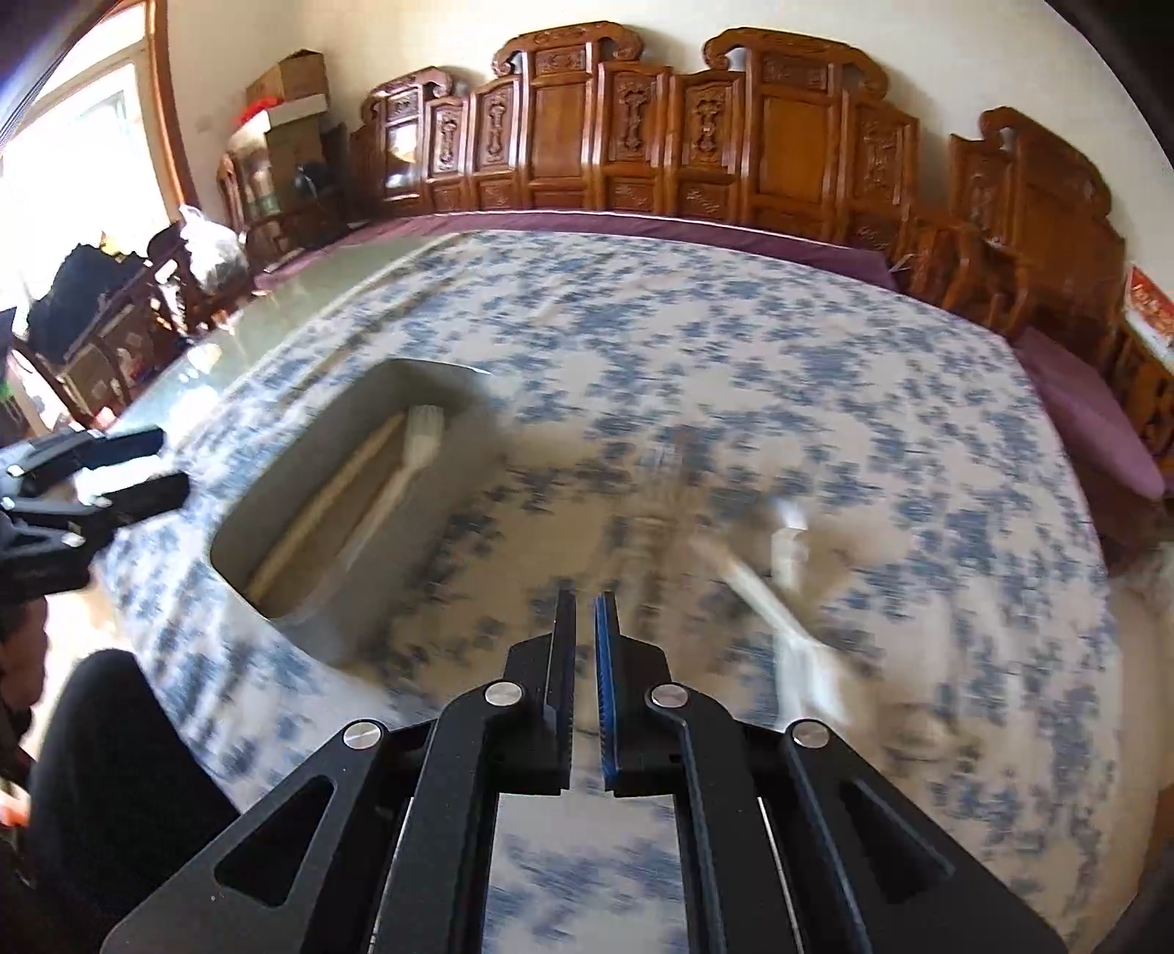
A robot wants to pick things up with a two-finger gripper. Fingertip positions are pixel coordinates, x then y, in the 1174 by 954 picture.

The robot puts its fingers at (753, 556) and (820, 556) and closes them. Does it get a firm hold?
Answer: Yes

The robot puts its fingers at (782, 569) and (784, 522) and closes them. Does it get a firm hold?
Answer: No

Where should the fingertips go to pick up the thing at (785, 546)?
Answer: [[746, 550], [829, 565]]

